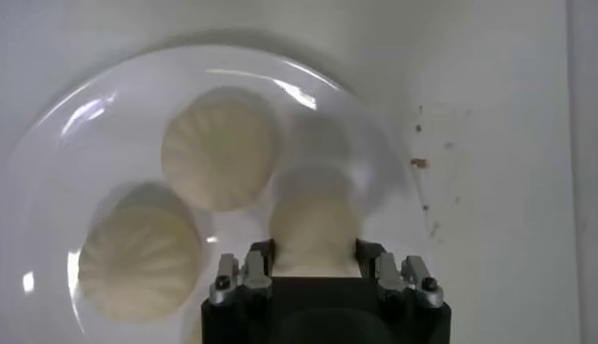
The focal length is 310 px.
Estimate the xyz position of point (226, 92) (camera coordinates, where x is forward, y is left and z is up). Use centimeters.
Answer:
(23.7, 5.5, 6.0)

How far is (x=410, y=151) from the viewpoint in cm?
27.4

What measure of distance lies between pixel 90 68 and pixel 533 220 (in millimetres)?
406

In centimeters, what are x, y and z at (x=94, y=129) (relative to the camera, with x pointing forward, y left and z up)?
(22.9, 15.1, 3.2)

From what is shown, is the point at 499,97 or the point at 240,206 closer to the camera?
the point at 240,206

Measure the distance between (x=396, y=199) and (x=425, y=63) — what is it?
124 mm

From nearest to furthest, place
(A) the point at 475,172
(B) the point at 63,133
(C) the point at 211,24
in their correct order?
(B) the point at 63,133 < (C) the point at 211,24 < (A) the point at 475,172

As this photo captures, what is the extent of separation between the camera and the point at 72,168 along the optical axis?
0.752 ft

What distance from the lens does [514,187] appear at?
0.940 feet

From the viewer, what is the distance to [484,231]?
283mm

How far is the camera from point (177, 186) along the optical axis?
23.1 centimetres

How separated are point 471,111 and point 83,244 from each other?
1.129 ft

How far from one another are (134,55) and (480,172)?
312 millimetres

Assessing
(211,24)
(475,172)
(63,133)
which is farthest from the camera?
(475,172)

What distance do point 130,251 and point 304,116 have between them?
0.159 m

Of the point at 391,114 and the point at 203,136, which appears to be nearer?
the point at 203,136

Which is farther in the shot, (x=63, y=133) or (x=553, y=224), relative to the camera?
(x=553, y=224)

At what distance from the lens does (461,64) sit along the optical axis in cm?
27.9

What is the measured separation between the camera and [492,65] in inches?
11.15

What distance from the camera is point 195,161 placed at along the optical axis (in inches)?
8.85

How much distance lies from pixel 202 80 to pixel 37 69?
129mm

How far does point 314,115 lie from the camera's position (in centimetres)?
24.6

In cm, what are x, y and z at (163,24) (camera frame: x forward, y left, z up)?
(24.9, 10.9, 11.8)
